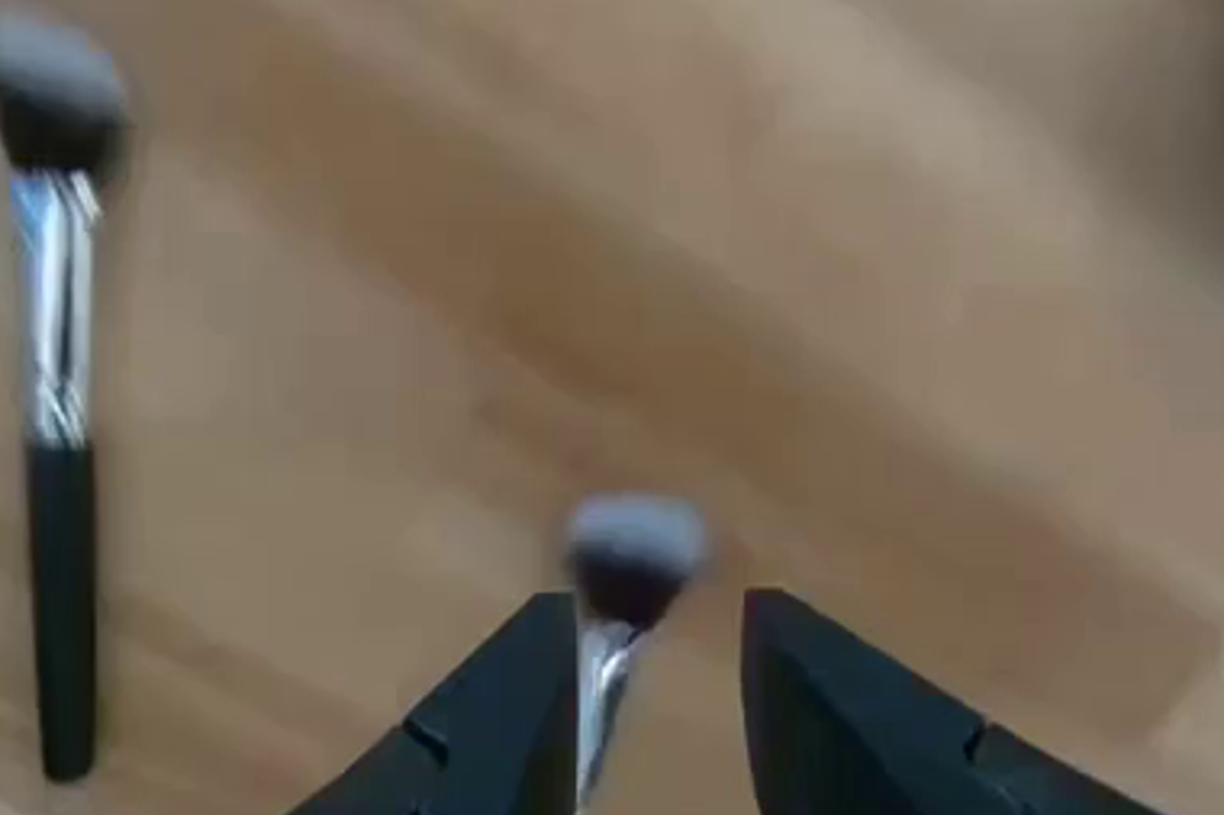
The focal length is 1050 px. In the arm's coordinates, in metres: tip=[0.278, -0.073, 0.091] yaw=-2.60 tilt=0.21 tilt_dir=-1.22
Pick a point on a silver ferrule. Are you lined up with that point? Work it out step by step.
Silver ferrule: pixel (53, 194)
Where the gripper would land: (604, 468)
Offset right in the image ≈ -0.099 m
Offset up in the image ≈ 0.053 m
Image right, in the arm's axes = (cos(yaw), sin(yaw)) = (cos(-2.60), sin(-2.60)) = (-0.857, -0.516)
Image up, in the arm's axes = (-sin(yaw), cos(yaw)) = (0.516, -0.857)
Move = offset right · image right + offset up · image up = -0.099 · (-0.857, -0.516) + 0.053 · (0.516, -0.857) = (0.112, 0.006) m
Target = tip + move = (0.278, -0.073) + (0.112, 0.006) = (0.390, -0.067) m
Length of the move = √(0.112² + 0.006²) = 0.112 m
Lined up (within 0.02 m)? 0.112 ≥ 0.02, so no
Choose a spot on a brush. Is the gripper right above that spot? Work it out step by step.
Brush: pixel (53, 82)
Where the gripper would land: (604, 468)
Offset right in the image ≈ -0.097 m
Offset up in the image ≈ 0.071 m
Image right, in the arm's axes = (cos(yaw), sin(yaw)) = (cos(-2.60), sin(-2.60)) = (-0.857, -0.516)
Image up, in the arm's axes = (-sin(yaw), cos(yaw)) = (0.516, -0.857)
Move = offset right · image right + offset up · image up = -0.097 · (-0.857, -0.516) + 0.071 · (0.516, -0.857) = (0.120, -0.011) m
Target = tip + move = (0.278, -0.073) + (0.120, -0.011) = (0.398, -0.084) m
Length of the move = √(0.120² + (-0.011)²) = 0.121 m
Lined up (within 0.02 m)? 0.121 ≥ 0.02, so no
